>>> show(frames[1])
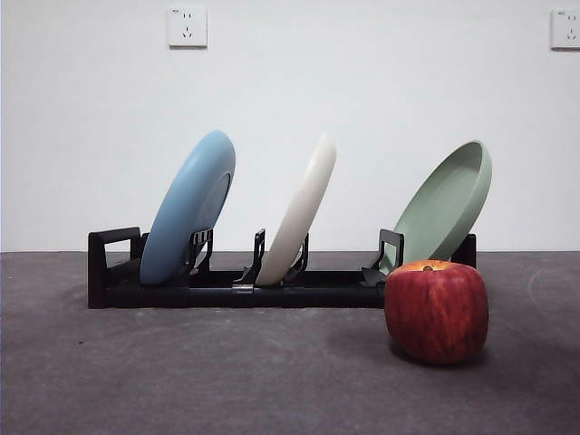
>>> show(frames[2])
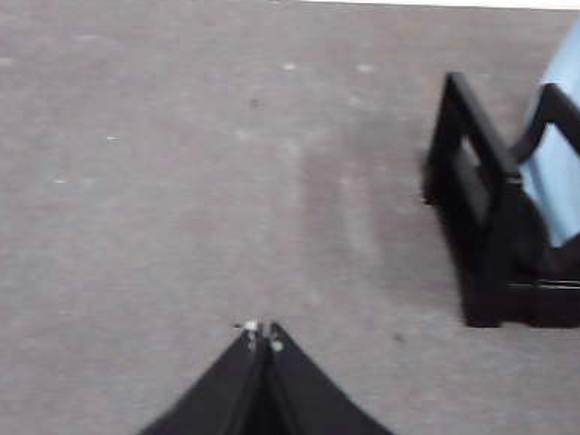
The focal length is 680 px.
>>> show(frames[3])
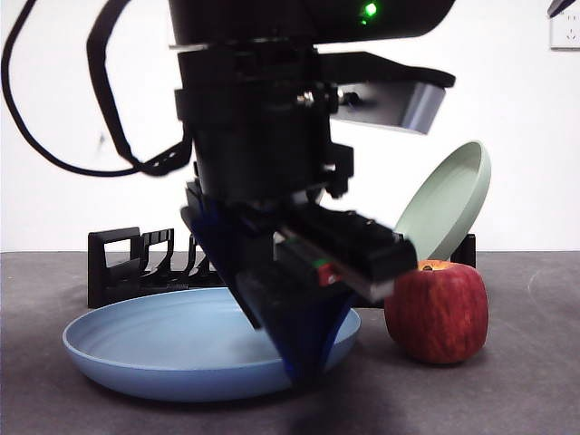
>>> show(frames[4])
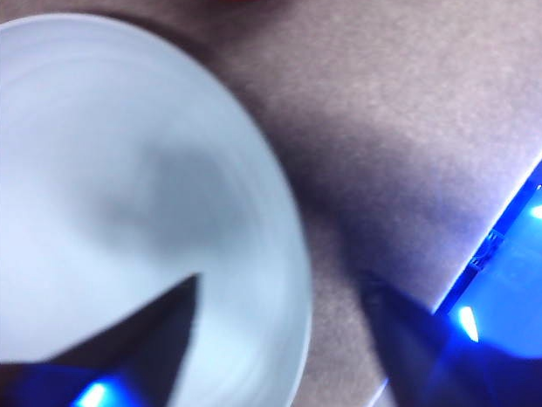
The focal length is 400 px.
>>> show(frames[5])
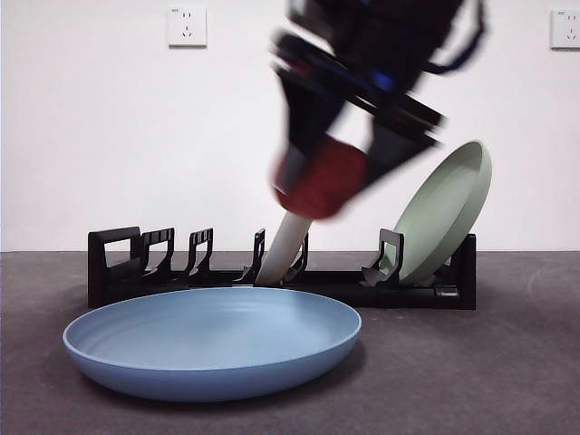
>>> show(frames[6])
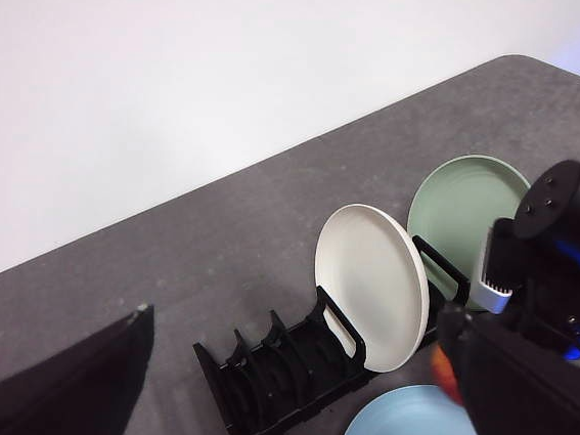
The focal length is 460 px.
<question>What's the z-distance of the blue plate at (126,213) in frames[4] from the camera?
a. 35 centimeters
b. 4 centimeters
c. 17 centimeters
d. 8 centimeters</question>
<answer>c</answer>
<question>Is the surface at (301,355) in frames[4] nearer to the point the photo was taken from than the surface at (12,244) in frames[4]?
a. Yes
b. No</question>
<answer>a</answer>
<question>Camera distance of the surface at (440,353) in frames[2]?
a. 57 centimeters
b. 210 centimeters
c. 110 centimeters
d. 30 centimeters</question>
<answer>d</answer>
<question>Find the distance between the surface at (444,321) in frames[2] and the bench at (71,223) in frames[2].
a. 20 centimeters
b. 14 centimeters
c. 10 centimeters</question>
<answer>a</answer>
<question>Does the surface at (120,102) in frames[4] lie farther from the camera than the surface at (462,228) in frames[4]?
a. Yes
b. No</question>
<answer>a</answer>
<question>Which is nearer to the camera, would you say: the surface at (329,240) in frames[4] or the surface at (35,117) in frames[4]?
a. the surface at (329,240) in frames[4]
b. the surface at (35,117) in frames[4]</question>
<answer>a</answer>
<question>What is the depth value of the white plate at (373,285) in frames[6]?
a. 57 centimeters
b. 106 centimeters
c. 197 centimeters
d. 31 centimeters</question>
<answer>a</answer>
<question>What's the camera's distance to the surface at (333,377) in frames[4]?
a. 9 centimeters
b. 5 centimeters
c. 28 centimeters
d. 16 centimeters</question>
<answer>d</answer>
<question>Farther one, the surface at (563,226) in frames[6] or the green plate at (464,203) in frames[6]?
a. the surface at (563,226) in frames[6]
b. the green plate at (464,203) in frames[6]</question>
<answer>b</answer>
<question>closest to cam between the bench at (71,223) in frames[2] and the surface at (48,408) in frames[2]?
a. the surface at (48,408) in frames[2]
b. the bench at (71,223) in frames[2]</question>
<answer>a</answer>
